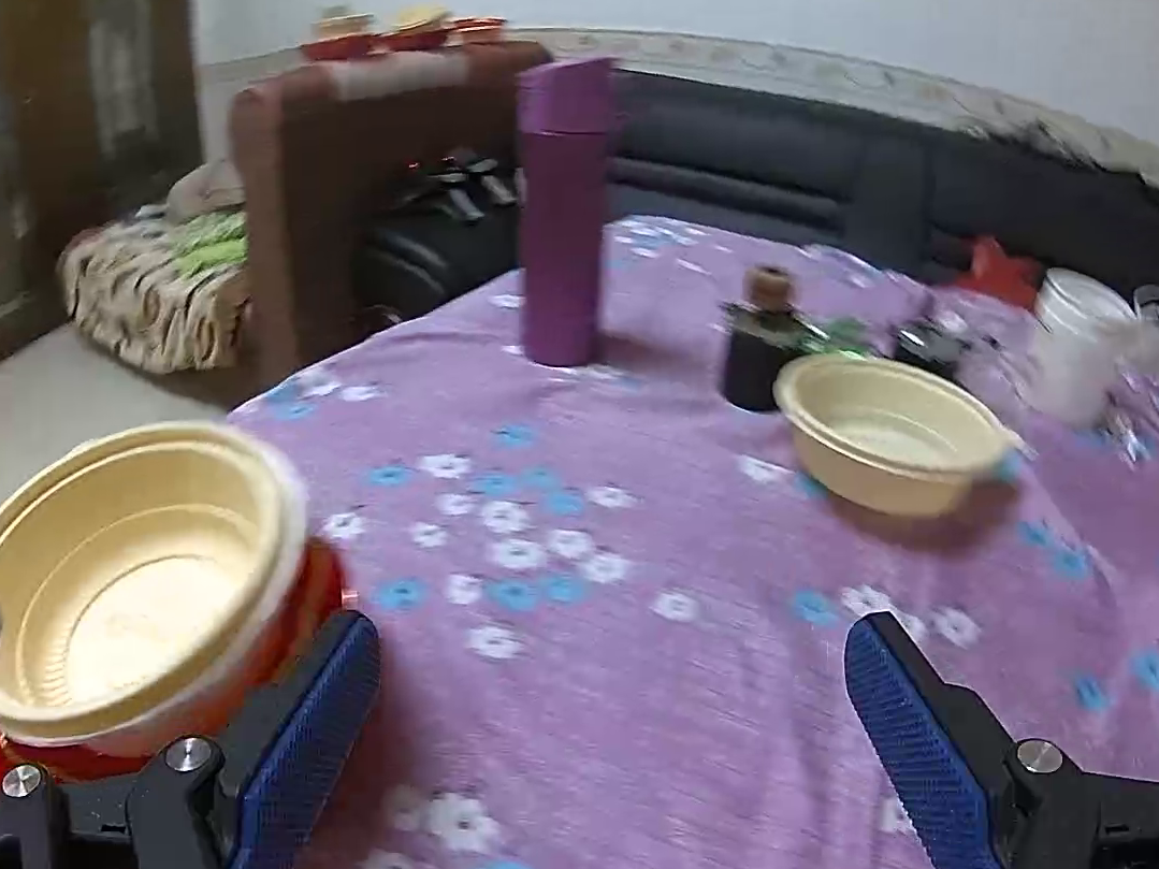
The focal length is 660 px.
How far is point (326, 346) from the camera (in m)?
1.450
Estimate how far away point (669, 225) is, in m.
0.760
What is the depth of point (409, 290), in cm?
137.3
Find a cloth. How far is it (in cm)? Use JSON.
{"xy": [129, 295], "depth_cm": 165.2}
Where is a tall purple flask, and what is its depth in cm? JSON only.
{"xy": [565, 116], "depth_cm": 38.7}
